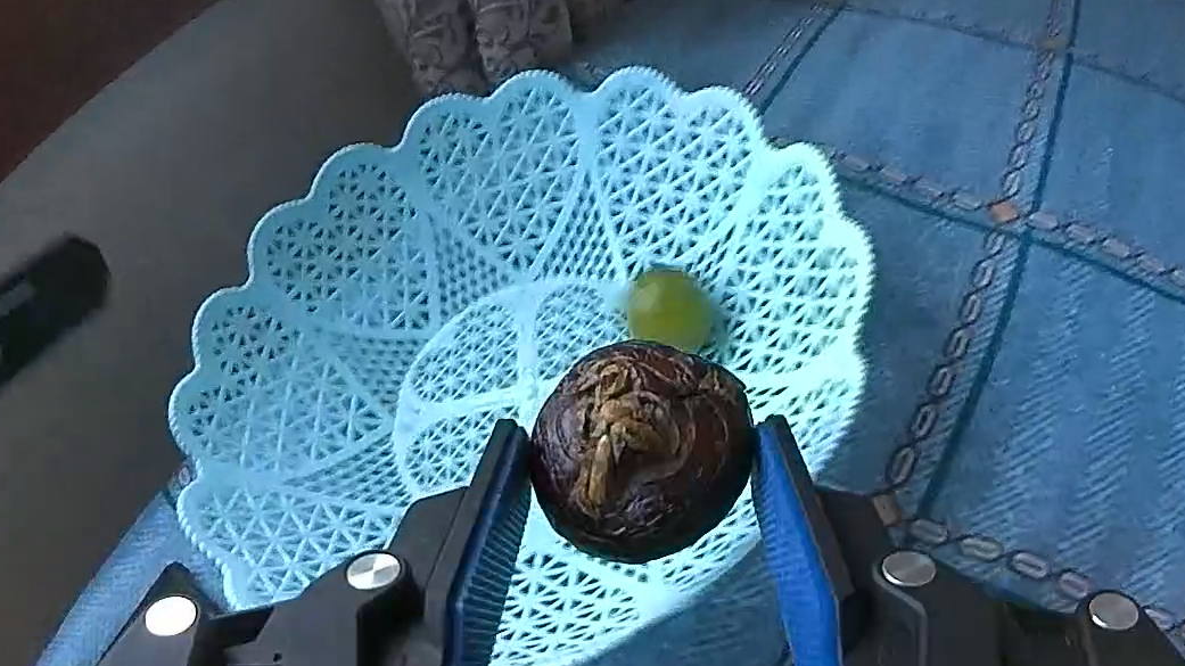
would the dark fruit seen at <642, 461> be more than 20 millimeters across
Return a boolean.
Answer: true
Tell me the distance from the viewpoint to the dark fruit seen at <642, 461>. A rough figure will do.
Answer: About 10 centimeters from the camera.
